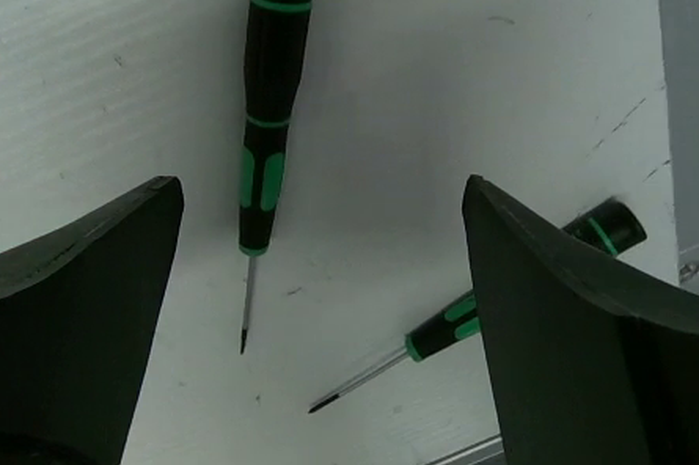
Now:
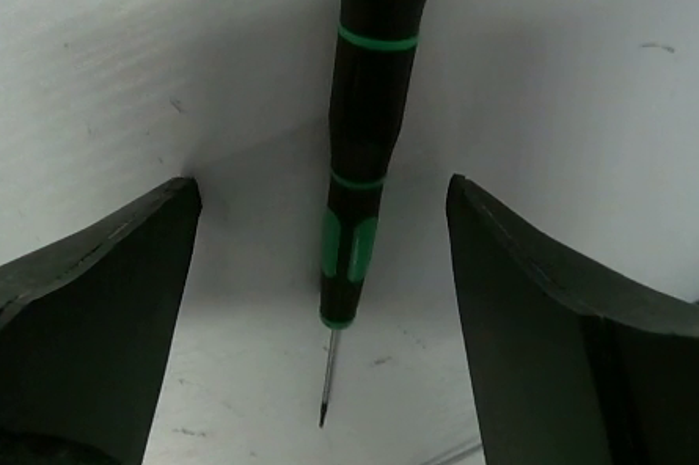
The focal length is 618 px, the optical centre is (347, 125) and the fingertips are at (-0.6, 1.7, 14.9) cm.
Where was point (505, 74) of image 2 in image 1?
[383, 39]
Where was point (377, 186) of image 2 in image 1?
[284, 125]
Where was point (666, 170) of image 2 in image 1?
[517, 120]
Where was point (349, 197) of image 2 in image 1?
[262, 135]
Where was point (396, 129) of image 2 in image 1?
[297, 77]
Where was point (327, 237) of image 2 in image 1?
[243, 173]
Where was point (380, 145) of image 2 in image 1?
[285, 90]
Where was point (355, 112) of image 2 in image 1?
[264, 62]
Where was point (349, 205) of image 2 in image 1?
[261, 140]
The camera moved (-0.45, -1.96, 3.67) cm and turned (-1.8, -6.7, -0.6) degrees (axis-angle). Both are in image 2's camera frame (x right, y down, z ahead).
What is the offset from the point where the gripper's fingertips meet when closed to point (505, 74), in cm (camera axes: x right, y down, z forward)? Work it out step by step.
Match in image 1: (383, 39)
Lens distortion: small
With the camera's turn undone = (383, 39) rotated by (1.8, 6.7, 0.6) degrees = (458, 19)
Parallax in y = 19 - 74 = -55 px
Pixels from centre = 19 - 125 = -106 px
Depth = (focal length * move down - pixels from centre * move ahead) / parallax = (618 * (-1.96) - (-106) * 3.67) / (-55) = (-1211.28 - (-389.02)) / (-55) = -822.26 / (-55) = 15.0 cm
Right of the camera = (x - centre x) * depth / focal length = (505 - 347) * 15.0 / 618 = 3.8 cm
Down from the camera = (y - centre y) * depth / focal length = (74 - 125) * 15.0 / 618 = -1.2 cm
Offset = (right, down, depth) - fingertips = (3.8, -1.2, 15.0) - (-0.6, 1.7, 14.9) = (4.4, -2.9, 0.1) cm
Would the fingertips close on that exact spot? no
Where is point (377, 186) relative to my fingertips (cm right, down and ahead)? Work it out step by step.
Match in image 1: (284, 125)
Lens distortion: small
With the camera's turn undone = (284, 125) rotated by (1.8, 6.7, 0.6) degrees = (357, 105)
Parallax in y = 105 - 186 = -81 px
Pixels from centre = 105 - 125 = -20 px
Depth = (focal length * move down - pixels from centre * move ahead) / parallax = (618 * (-1.96) - (-20) * 3.67) / (-81) = (-1211.28 - (-73.4)) / (-81) = -1137.88 / (-81) = 14.0 cm
Right of the camera = (x - centre x) * depth / focal length = (377 - 347) * 14.0 / 618 = 0.7 cm
Down from the camera = (y - centre y) * depth / focal length = (186 - 125) * 14.0 / 618 = 1.4 cm
Offset = (right, down, depth) - fingertips = (0.7, 1.4, 14.0) - (-0.6, 1.7, 14.9) = (1.3, -0.3, -0.9) cm
Would the fingertips close on that exact spot? yes
